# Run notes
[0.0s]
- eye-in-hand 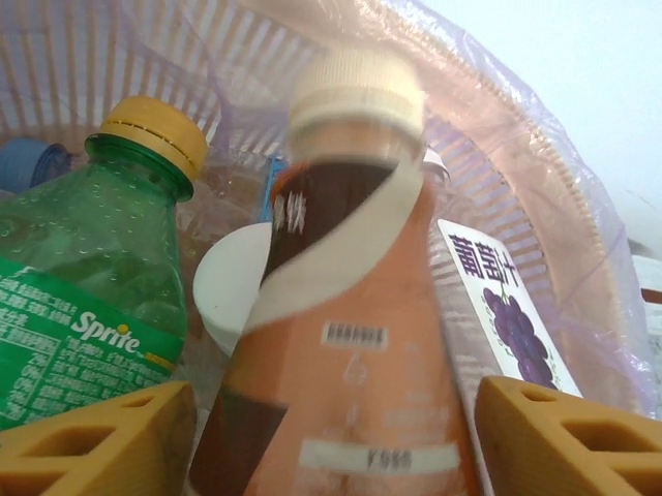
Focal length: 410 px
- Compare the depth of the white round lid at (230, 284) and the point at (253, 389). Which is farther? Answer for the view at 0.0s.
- The white round lid at (230, 284).
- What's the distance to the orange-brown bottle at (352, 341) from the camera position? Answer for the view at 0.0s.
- 74 mm.
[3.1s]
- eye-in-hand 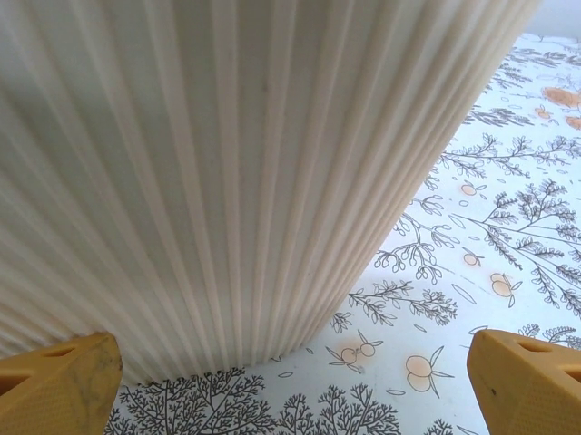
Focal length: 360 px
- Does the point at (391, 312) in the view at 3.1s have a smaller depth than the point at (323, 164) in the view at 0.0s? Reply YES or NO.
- NO.
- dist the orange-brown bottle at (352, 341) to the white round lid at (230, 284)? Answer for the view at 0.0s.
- 61 mm.
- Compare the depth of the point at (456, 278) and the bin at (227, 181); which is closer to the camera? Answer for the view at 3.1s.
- The bin at (227, 181).
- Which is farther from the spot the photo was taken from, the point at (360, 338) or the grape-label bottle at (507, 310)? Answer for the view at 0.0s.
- The grape-label bottle at (507, 310).
